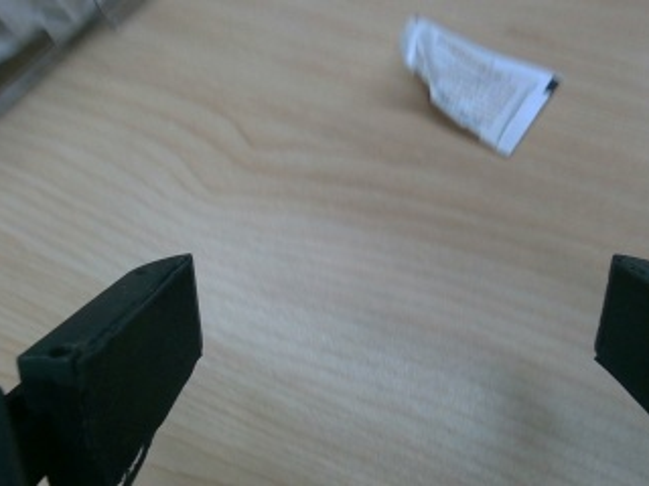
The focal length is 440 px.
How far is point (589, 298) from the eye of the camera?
0.130m

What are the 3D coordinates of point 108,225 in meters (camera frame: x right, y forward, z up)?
(-0.079, 0.169, 0.006)

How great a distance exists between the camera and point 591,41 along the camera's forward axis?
0.185 metres

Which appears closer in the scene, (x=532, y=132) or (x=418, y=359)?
(x=418, y=359)

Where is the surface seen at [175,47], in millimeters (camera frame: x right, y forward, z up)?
(-71, 218, 94)

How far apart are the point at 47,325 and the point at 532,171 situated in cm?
17.6

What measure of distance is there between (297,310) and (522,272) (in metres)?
0.074

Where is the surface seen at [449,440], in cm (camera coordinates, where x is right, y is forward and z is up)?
(3.4, 11.8, -5.4)

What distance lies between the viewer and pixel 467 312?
134mm

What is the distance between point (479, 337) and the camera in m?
0.130

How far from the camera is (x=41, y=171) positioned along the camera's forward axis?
0.615ft

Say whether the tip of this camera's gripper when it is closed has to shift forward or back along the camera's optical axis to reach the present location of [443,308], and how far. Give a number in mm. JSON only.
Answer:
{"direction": "forward", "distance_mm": 24}

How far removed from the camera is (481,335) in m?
0.130

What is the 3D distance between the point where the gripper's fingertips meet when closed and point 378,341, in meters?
0.032

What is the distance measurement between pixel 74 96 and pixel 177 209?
3.52 inches

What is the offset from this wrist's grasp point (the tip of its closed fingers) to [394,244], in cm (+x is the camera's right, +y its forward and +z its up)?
(0.6, 3.8, 0.6)

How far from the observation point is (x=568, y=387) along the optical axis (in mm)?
119

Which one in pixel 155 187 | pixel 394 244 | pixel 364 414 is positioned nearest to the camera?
pixel 364 414

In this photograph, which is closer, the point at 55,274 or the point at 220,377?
the point at 220,377

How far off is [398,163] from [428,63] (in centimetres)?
4.4

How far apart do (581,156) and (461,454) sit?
11.4cm

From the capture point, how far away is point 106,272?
159 millimetres

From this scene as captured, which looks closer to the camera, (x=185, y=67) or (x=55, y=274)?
(x=55, y=274)

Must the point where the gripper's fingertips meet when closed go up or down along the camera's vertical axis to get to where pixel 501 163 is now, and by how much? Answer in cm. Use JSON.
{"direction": "up", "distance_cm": 3.6}

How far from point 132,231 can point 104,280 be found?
2.0 cm

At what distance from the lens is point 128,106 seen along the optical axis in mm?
200

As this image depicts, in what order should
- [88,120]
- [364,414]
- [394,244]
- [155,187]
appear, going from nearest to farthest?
[364,414] → [394,244] → [155,187] → [88,120]
